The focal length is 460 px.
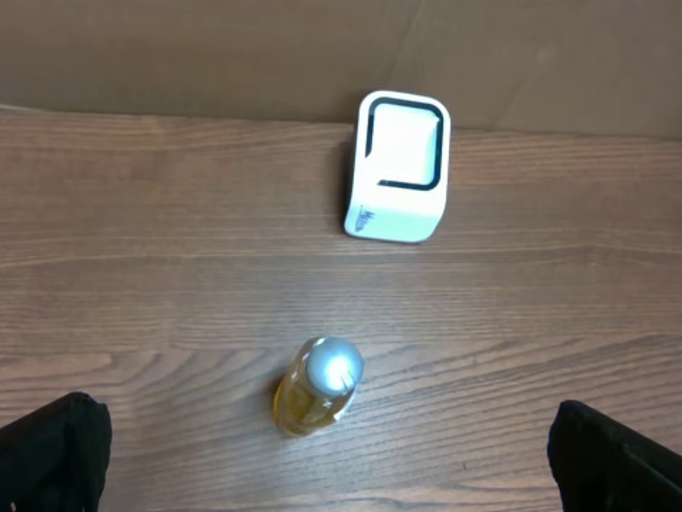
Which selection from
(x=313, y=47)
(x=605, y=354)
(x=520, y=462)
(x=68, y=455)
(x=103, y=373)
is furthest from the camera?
(x=605, y=354)

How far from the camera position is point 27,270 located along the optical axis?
1.303 ft

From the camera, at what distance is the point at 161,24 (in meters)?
0.405

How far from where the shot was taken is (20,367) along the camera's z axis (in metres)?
0.365

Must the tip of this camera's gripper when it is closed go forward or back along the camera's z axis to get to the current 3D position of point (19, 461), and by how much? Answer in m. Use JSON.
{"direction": "back", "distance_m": 0.026}

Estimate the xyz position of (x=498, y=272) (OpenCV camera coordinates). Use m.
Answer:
(0.163, 0.017, 0.485)

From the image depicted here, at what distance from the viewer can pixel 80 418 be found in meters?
0.086

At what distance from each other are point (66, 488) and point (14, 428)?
0.018m

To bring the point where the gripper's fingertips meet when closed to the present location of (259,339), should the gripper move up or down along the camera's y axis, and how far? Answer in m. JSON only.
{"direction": "down", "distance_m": 0.041}

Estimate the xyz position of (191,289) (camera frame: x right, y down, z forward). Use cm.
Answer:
(-13.8, 3.1, 41.8)

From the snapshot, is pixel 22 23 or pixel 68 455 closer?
pixel 68 455

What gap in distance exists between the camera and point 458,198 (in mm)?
515

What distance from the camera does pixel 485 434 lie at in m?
0.415

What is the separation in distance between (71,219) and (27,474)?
0.412 meters

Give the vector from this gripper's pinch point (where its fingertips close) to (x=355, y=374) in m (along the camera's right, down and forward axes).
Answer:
(0.012, 0.030, 0.155)

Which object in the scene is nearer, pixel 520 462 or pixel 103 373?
pixel 103 373

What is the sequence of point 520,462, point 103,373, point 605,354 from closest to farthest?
1. point 103,373
2. point 520,462
3. point 605,354

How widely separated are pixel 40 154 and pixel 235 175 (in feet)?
0.629

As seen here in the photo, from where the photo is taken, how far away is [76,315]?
0.390 meters

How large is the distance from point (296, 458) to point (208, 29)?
38.3 cm

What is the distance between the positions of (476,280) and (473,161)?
15.0 cm

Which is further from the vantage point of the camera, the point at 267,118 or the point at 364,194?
the point at 267,118

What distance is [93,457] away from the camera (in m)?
0.091

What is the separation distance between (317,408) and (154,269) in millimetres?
234

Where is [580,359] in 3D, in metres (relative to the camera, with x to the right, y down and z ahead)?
(0.237, 0.102, 0.462)

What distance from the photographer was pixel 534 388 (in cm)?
44.1

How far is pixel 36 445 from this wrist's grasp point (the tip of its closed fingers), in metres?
0.051
